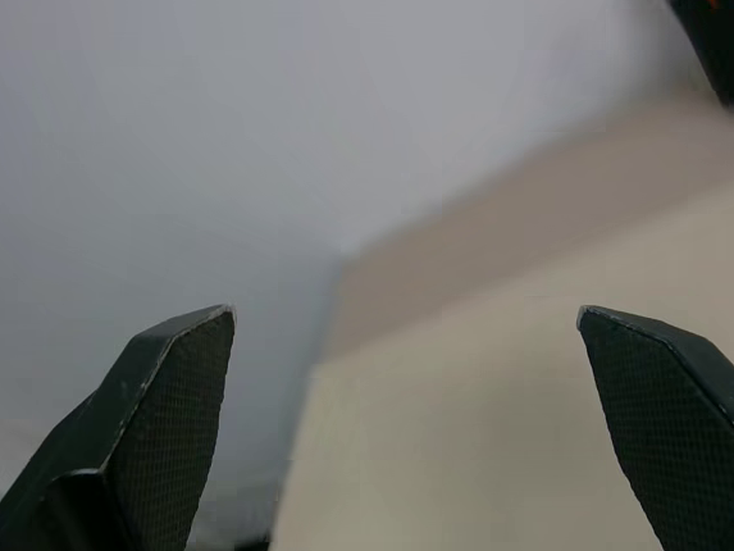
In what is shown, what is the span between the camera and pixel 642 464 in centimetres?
8.1

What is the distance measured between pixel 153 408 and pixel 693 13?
1.504 feet

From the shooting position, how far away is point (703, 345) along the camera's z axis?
0.243 ft

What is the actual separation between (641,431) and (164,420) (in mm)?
73

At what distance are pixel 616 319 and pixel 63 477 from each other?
87mm

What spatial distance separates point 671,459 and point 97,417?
0.079m

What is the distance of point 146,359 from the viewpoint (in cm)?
7.0

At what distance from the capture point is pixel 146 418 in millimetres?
64

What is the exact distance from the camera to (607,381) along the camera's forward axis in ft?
0.307

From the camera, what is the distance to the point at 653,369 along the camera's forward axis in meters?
0.078

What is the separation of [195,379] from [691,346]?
7.6 cm

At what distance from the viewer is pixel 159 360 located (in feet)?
0.228

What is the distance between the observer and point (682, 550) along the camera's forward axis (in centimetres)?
7.1

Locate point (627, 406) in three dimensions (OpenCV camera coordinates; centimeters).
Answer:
(4.4, 2.3, 8.6)

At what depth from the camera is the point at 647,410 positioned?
79mm

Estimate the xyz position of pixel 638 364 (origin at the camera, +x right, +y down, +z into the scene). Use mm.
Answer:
(44, 15, 82)

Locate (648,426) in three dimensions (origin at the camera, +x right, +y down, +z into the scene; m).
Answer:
(0.044, 0.024, 0.079)
